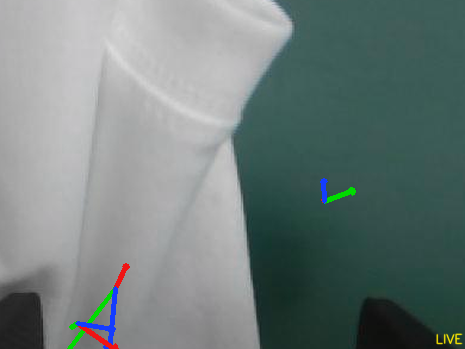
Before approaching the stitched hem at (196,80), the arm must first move 0.1 centimetres left and 4.8 centimetres up.
